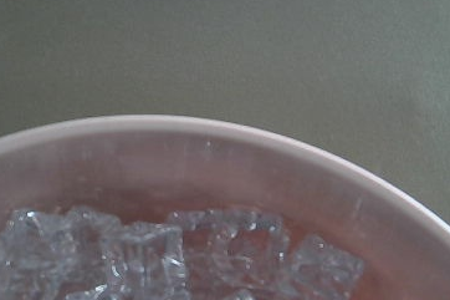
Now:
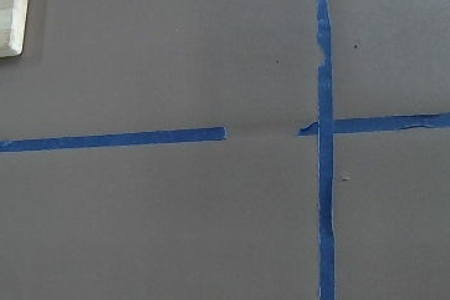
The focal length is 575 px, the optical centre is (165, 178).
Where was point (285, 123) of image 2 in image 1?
out of view
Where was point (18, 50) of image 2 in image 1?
out of view
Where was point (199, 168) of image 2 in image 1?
out of view
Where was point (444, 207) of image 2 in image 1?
out of view
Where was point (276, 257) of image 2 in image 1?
out of view
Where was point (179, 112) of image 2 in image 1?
out of view
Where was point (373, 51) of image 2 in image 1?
out of view
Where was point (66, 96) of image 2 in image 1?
out of view
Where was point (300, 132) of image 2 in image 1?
out of view
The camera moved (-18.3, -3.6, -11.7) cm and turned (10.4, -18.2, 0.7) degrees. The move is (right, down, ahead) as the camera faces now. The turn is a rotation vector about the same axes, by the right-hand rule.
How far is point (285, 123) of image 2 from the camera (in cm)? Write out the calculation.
Match in image 1: out of view, so can't triangulate
Depth by eye ≈ 41.3 cm
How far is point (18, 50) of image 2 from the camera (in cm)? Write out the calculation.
Match in image 1: out of view, so can't triangulate
Depth by eye ≈ 50.0 cm
